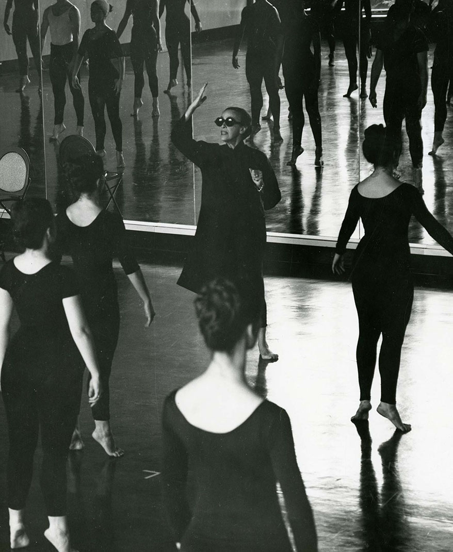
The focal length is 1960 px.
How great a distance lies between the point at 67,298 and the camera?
5.54 metres

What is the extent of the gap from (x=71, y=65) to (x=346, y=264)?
5.32 feet

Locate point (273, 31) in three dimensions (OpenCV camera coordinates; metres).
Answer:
(0.17, -0.88, 7.02)

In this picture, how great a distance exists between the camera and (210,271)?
6723 mm

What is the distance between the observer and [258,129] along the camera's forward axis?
780 cm

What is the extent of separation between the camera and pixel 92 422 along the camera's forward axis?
22.6ft

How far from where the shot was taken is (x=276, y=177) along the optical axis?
293 inches

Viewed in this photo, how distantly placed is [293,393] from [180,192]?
2813 mm

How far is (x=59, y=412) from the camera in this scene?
249 inches

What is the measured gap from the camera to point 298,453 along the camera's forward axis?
20.9ft

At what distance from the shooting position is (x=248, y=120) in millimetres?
6691

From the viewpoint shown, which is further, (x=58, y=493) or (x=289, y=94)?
(x=289, y=94)

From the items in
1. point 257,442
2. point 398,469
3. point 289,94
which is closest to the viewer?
point 257,442

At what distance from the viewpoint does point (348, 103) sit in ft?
28.3

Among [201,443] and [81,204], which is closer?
[201,443]

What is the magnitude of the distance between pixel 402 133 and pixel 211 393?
4142mm

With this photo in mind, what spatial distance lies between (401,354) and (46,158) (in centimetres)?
153

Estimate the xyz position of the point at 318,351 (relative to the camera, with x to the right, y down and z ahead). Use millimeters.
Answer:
(352, 289, 7488)

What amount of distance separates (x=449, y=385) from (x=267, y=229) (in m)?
1.47

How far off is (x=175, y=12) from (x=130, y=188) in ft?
3.77

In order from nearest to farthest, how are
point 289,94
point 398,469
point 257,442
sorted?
1. point 257,442
2. point 398,469
3. point 289,94

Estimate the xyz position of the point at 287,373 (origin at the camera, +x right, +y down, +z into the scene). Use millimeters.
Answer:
(219, 353, 7078)

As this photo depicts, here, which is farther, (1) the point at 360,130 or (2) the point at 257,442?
(1) the point at 360,130
